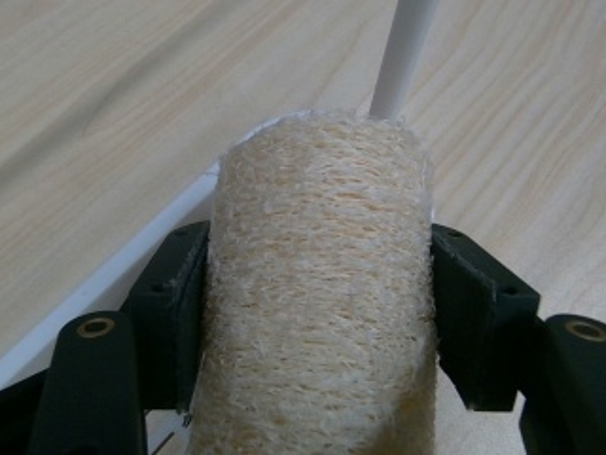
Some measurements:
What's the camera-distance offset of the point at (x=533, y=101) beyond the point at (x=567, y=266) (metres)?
~0.024 metres
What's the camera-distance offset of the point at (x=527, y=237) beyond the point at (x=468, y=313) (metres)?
~0.062 metres
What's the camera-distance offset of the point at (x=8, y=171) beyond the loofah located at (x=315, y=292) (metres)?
~0.078 metres
